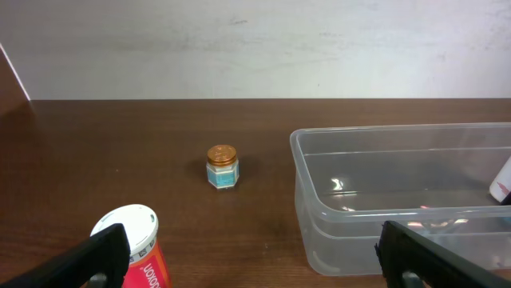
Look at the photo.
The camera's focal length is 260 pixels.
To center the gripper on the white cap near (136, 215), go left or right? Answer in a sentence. To center on the white cap near (136, 215), the arm must translate left.
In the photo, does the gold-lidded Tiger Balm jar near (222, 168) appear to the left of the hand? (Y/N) Y
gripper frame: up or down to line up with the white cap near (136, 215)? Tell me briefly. You'd move down.
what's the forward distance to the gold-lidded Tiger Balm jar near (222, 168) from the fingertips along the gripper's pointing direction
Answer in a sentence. The forward distance from the fingertips along the gripper's pointing direction to the gold-lidded Tiger Balm jar near (222, 168) is 22.1 centimetres.
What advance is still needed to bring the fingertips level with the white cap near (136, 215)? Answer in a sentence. The forward offset of the white cap near (136, 215) from the gripper's fingertips along the gripper's pointing direction is 5.5 centimetres.
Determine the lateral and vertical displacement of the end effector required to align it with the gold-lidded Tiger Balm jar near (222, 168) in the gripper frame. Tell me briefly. Go 4.4 centimetres to the left and 10.5 centimetres down.
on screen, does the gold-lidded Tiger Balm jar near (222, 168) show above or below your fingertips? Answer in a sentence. In the picture, the gold-lidded Tiger Balm jar near (222, 168) is above the fingertips.
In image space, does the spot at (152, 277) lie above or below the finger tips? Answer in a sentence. In the picture, the spot at (152, 277) is below the finger tips.
